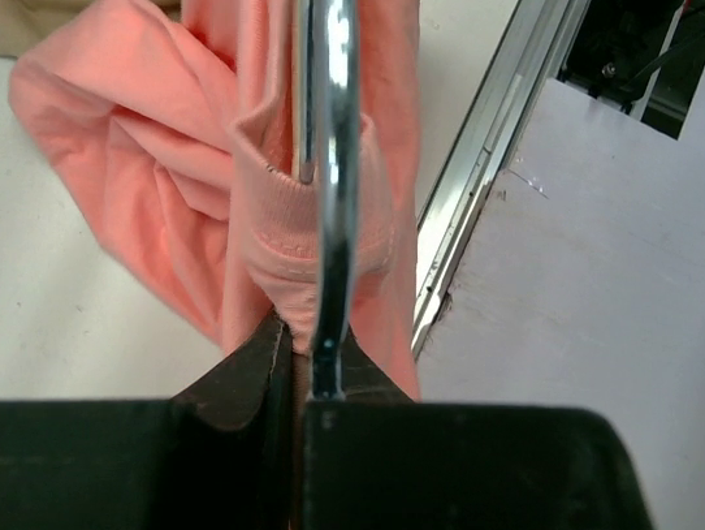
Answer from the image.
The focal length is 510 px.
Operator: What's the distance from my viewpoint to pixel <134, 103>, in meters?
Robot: 0.33 meters
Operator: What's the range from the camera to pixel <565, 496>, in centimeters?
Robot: 3 centimeters
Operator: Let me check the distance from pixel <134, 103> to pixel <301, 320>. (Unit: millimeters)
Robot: 275 millimeters
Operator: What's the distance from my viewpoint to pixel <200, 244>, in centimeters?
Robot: 38 centimeters
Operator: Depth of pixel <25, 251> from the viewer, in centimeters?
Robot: 38 centimeters
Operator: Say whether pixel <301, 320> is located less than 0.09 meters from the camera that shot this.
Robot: nope
